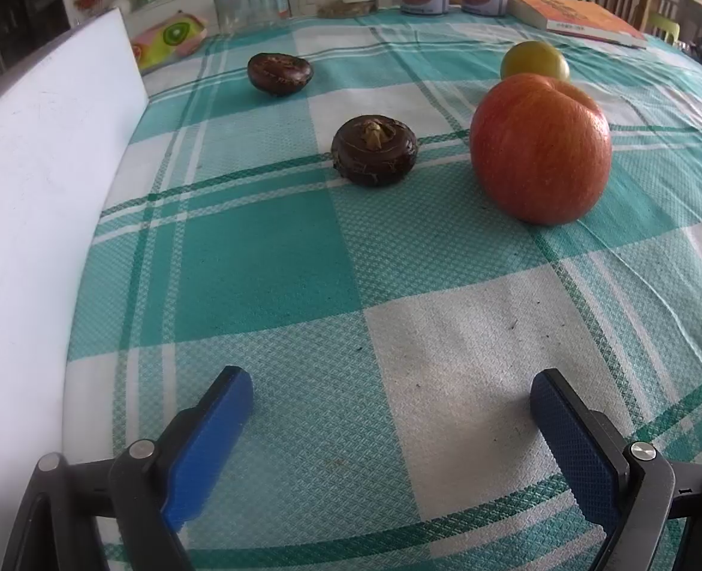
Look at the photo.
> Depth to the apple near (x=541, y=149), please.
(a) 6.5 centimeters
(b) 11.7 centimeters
(b) 11.7 centimeters
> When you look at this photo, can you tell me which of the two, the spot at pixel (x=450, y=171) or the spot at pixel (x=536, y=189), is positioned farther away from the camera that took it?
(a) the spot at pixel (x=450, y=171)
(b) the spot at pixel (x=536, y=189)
(a) the spot at pixel (x=450, y=171)
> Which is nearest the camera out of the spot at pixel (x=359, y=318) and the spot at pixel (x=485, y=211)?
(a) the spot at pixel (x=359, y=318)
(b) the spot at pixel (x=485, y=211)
(a) the spot at pixel (x=359, y=318)
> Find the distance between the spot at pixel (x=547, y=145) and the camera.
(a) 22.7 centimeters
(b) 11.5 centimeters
(b) 11.5 centimeters
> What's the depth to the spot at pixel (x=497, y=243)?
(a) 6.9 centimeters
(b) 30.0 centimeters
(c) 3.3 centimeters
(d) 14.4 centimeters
(d) 14.4 centimeters
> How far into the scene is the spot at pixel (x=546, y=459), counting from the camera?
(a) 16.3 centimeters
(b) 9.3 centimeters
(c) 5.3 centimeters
(b) 9.3 centimeters
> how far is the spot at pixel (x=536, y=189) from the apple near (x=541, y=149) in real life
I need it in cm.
1.6 centimeters
